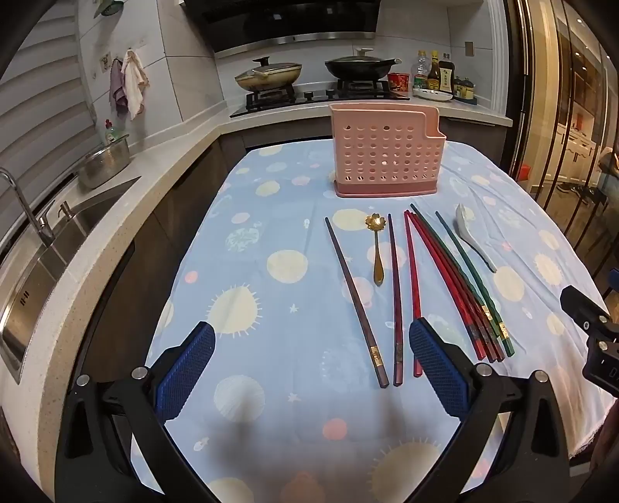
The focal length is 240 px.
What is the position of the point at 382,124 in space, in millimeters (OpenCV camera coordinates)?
(102, -178, 289)

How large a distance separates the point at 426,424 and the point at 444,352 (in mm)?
127

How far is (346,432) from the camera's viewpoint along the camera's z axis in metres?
0.148

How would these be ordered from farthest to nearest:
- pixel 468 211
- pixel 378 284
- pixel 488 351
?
pixel 468 211, pixel 378 284, pixel 488 351

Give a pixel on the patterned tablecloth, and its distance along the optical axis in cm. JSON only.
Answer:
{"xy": [248, 240], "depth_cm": 32.5}

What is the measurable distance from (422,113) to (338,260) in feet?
0.797

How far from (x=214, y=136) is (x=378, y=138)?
0.653 m

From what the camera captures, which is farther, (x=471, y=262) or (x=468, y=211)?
(x=468, y=211)

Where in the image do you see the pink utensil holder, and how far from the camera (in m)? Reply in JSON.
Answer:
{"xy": [383, 155], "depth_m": 0.326}

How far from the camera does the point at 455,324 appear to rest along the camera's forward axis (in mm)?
201

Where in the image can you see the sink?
[50,263]

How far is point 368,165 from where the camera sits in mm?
338

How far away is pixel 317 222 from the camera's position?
0.338m

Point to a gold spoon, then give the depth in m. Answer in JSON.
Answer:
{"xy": [377, 248], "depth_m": 0.290}

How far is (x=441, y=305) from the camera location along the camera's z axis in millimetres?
220

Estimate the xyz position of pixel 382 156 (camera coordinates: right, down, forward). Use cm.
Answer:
(10.8, -14.2, 32.6)

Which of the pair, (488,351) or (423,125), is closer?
(488,351)

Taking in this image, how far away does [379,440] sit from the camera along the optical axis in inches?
5.42

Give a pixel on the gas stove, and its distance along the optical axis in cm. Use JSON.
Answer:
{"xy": [317, 95], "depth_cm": 87.2}

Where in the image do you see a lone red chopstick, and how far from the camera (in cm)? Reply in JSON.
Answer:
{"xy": [415, 295], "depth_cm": 23.1}

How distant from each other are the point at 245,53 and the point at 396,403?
1.534 m

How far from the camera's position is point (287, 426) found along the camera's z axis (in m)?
0.156

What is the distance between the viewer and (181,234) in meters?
0.545
